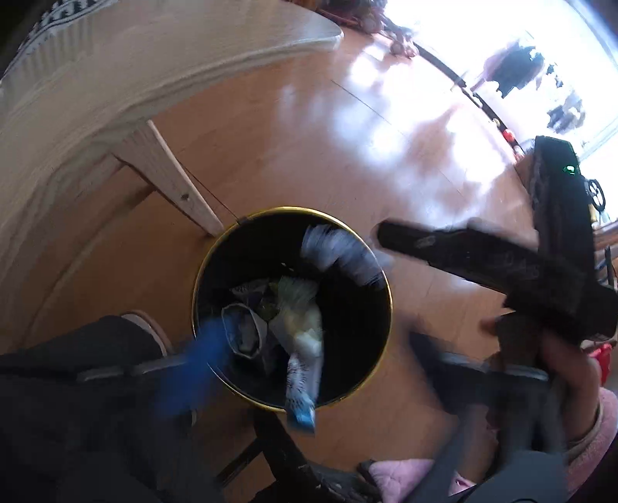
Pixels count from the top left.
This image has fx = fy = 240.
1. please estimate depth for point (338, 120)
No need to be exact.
0.82 metres or so.
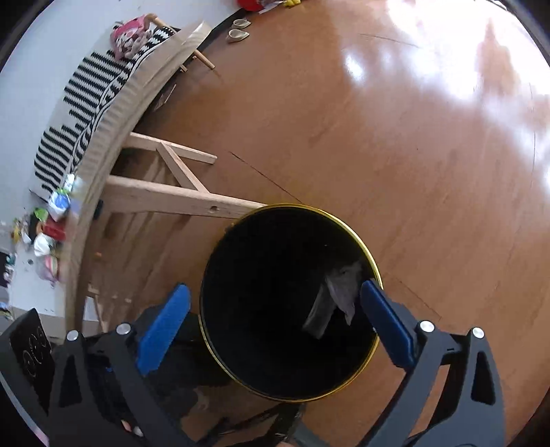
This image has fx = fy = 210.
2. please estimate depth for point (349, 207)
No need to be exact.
0.50 metres or so.
